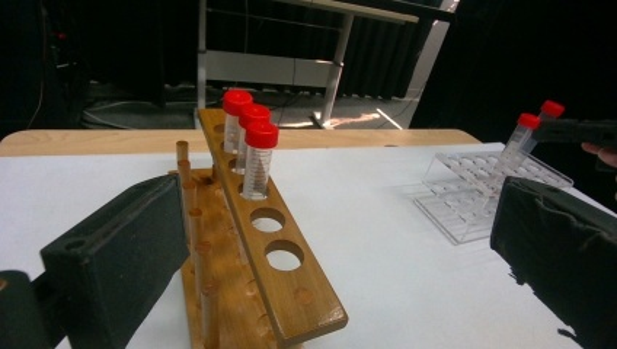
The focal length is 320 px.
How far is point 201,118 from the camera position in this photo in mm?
298

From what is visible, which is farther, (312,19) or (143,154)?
(312,19)

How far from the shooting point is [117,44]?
1.533 meters

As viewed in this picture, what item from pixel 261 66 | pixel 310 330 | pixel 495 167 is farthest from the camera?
pixel 261 66

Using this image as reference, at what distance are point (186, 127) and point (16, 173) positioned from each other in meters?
1.446

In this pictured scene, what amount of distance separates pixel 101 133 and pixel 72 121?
1199 mm

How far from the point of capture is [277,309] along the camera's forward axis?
0.151 m

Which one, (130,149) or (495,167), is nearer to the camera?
(495,167)

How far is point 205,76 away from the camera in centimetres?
164.9

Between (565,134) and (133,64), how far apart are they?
1.715m

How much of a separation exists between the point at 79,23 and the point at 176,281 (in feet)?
6.386

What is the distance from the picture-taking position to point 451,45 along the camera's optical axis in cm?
138.8

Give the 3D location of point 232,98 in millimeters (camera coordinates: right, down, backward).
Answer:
(-56, -56, -230)

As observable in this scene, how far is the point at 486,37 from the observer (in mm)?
1274

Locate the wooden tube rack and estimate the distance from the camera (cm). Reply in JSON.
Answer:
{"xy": [251, 255], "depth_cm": 17.6}

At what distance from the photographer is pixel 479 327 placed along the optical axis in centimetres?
26.6

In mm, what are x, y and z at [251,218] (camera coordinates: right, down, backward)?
(-37, 28, -204)

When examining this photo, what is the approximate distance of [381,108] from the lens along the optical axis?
2.474 meters
